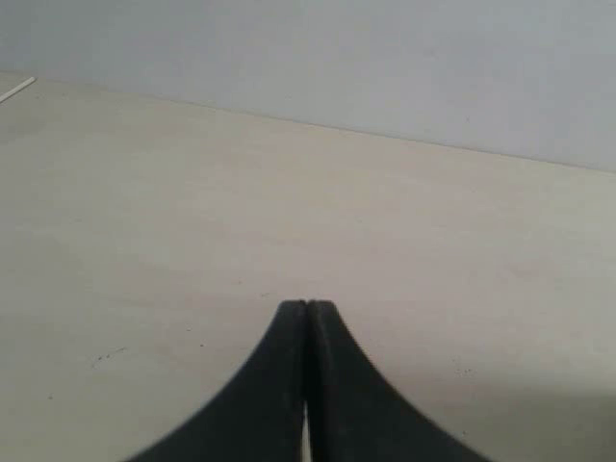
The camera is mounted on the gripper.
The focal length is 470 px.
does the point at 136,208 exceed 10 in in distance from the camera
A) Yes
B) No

A

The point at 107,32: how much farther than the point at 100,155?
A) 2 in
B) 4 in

B

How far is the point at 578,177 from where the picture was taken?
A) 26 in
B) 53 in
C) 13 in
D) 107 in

A

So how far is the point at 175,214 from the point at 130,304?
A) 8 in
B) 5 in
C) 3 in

B

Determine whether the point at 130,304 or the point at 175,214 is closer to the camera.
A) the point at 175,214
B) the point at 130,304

B

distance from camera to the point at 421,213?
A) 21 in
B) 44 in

A

